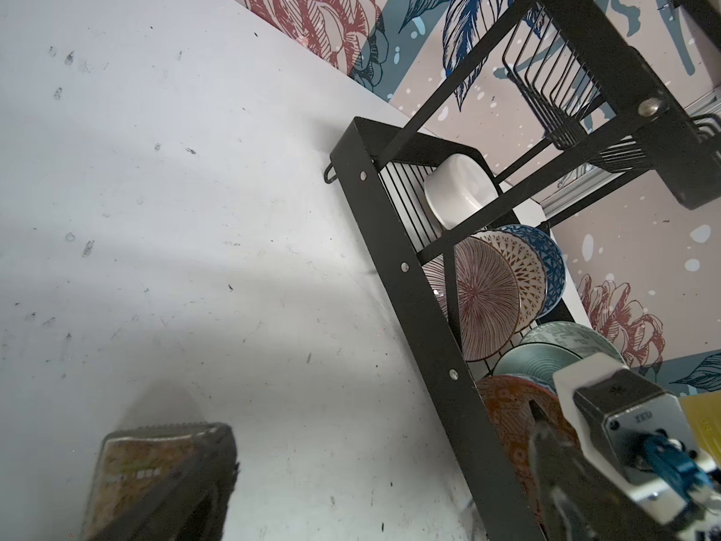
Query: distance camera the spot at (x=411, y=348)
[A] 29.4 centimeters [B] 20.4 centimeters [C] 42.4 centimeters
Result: [A]
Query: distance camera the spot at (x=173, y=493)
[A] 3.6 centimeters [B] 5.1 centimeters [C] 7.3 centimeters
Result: [C]
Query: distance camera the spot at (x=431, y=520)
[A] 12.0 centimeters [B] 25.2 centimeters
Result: [B]
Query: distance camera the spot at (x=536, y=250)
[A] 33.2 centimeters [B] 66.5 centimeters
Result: [A]
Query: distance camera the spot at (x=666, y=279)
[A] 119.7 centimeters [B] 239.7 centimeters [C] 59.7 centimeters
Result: [C]
